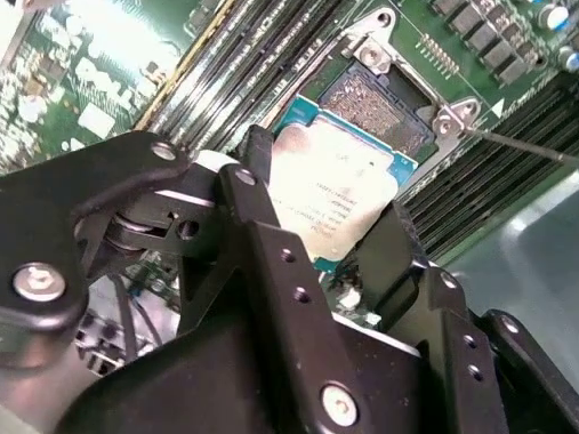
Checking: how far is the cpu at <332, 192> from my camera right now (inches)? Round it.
6

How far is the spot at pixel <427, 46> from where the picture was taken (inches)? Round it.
7

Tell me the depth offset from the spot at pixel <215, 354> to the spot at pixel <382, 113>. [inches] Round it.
5

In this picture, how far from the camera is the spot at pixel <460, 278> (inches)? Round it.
9

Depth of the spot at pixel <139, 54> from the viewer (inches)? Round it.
8

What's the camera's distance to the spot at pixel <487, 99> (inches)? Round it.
8

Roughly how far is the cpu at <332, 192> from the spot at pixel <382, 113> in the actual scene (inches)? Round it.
3

